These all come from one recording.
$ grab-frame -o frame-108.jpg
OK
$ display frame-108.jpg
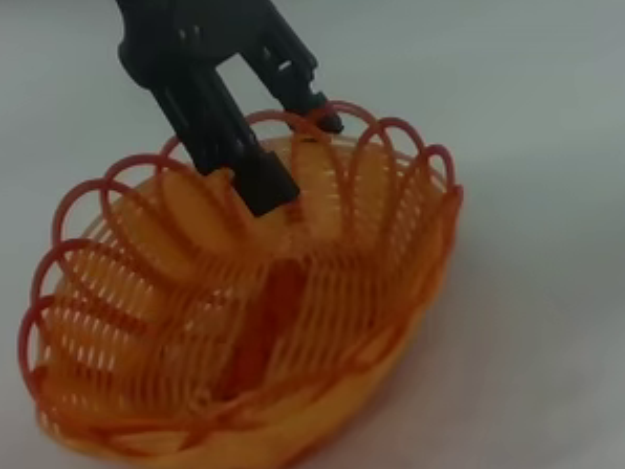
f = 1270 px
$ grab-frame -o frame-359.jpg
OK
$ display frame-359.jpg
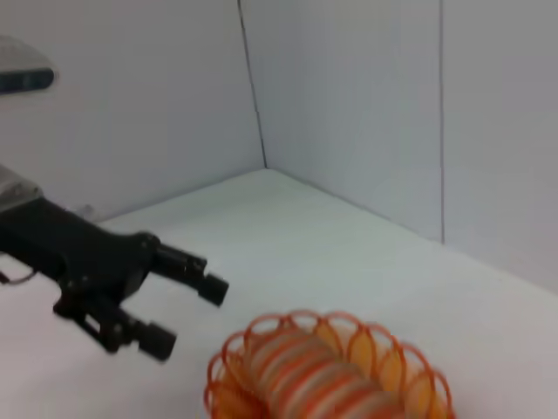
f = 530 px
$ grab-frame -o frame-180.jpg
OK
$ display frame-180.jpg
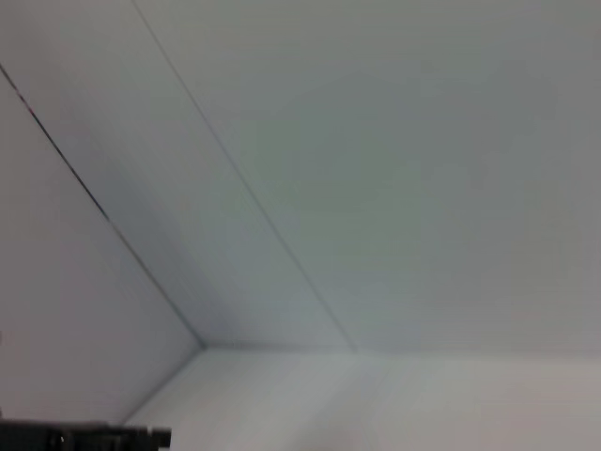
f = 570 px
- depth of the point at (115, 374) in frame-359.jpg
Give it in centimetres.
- About 45.0 cm
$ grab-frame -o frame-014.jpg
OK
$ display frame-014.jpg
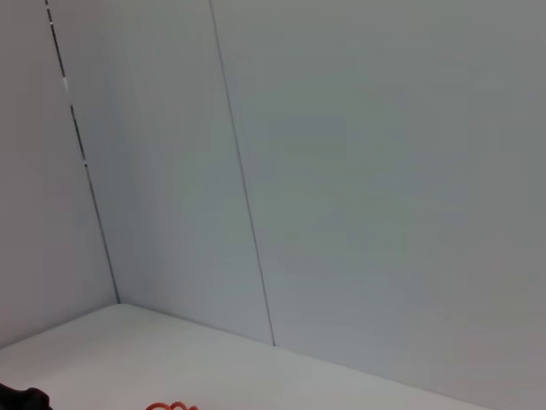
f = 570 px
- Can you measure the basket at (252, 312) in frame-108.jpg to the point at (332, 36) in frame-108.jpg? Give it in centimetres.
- About 28.2 cm
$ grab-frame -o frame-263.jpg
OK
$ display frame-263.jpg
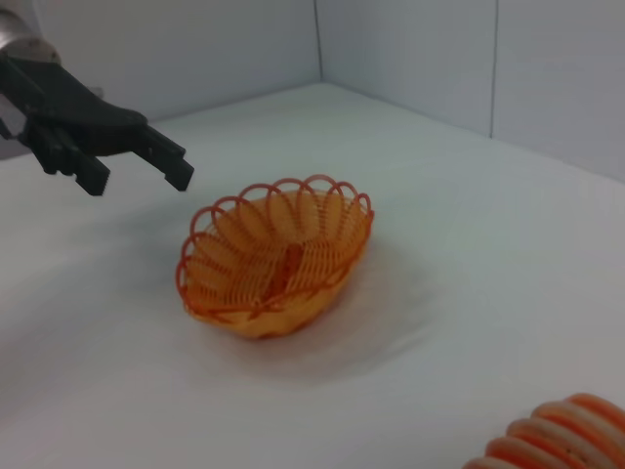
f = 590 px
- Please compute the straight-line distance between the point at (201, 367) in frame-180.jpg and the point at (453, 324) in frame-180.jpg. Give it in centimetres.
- About 48.4 cm
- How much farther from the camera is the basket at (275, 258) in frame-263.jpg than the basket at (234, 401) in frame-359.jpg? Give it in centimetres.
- 10.8 cm
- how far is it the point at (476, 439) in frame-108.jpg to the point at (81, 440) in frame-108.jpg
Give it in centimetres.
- About 11.8 cm
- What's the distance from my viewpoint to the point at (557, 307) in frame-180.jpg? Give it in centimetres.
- About 45.1 cm
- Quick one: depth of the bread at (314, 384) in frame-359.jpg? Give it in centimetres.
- About 32.3 cm
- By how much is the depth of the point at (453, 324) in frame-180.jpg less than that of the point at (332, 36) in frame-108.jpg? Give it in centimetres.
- 14.1 cm
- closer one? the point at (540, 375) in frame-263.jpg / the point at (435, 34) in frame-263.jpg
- The point at (540, 375) in frame-263.jpg
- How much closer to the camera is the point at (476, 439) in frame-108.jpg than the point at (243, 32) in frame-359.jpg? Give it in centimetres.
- 41.7 cm
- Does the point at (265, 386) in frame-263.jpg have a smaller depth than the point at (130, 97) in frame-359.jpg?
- Yep
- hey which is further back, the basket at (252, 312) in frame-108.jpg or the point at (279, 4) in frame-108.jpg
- The point at (279, 4) in frame-108.jpg
